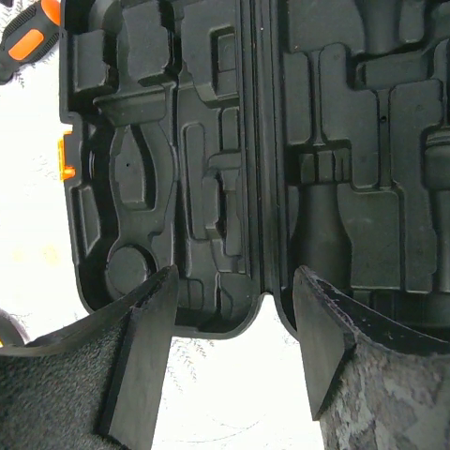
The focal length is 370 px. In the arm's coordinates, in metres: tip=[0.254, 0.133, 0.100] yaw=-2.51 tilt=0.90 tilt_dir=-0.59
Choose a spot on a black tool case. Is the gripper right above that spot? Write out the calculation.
Black tool case: at (255, 140)
Where the gripper would land: (281, 257)
Offset right in the image ≈ -0.015 m
Offset up in the image ≈ 0.067 m
Image right, in the arm's axes = (cos(yaw), sin(yaw)) = (cos(-2.51), sin(-2.51)) = (-0.807, -0.590)
Image up, in the arm's axes = (-sin(yaw), cos(yaw)) = (0.590, -0.807)
Move = offset right × image right + offset up × image up = -0.015 × (-0.807, -0.590) + 0.067 × (0.590, -0.807) = (0.052, -0.045) m
New position = tip + move = (0.254, 0.133) + (0.052, -0.045) = (0.306, 0.088) m
Distance to move = √(0.052² + (-0.045)²) = 0.069 m
Lined up (within 0.02 m)? 0.069 ≥ 0.02, so no
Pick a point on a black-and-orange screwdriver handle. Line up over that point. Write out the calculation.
Black-and-orange screwdriver handle: at (30, 37)
Where the gripper would land: (281, 257)
Offset right in the image ≈ -0.200 m
Offset up in the image ≈ 0.161 m
Image right, in the arm's axes = (cos(yaw), sin(yaw)) = (cos(-2.51), sin(-2.51)) = (-0.807, -0.590)
Image up, in the arm's axes = (-sin(yaw), cos(yaw)) = (0.590, -0.807)
Move = offset right × image right + offset up × image up = -0.200 × (-0.807, -0.590) + 0.161 × (0.590, -0.807) = (0.256, -0.012) m
New position = tip + move = (0.254, 0.133) + (0.256, -0.012) = (0.510, 0.121) m
Distance to move = √(0.256² + (-0.012)²) = 0.256 m
Lined up before moving (within 0.02 m)? 0.256 ≥ 0.02, so no
